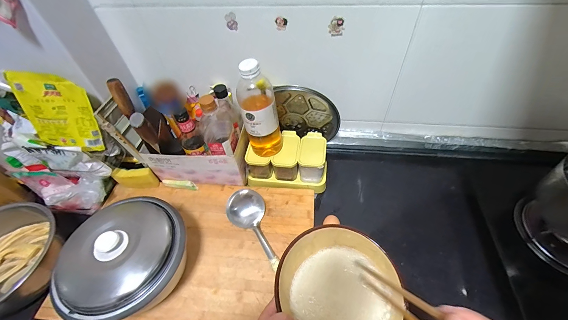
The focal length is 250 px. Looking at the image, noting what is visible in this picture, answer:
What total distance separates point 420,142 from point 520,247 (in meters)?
0.315

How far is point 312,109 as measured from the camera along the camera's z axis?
633 mm

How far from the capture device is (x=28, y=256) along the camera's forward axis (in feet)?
1.802

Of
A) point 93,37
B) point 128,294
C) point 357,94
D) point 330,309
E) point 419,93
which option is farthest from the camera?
point 357,94

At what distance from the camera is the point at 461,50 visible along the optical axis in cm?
58.5

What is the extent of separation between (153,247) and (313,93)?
462mm

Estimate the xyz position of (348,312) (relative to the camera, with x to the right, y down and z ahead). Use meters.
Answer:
(0.094, 0.220, 0.366)

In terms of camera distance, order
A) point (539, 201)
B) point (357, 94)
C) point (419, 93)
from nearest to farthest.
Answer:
point (539, 201)
point (419, 93)
point (357, 94)

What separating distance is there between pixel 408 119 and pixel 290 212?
0.415 meters

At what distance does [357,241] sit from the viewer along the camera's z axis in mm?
401

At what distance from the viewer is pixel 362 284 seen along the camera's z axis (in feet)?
1.253

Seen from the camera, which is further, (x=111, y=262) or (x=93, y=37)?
(x=93, y=37)

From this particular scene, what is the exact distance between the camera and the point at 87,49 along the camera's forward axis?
53.2cm

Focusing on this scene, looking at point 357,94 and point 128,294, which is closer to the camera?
point 128,294

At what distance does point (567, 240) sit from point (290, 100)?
60.3 cm

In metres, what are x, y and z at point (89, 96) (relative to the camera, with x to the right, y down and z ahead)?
(-0.397, -0.130, 0.523)

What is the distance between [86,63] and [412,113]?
2.545ft

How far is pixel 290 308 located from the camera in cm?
36.2

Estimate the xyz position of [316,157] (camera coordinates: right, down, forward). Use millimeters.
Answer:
(79, -5, 623)

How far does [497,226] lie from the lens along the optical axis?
0.571 metres

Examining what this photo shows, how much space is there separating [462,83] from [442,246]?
15.53 inches

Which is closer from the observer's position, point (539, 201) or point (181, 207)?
point (539, 201)

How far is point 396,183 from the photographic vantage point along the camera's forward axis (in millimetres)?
709
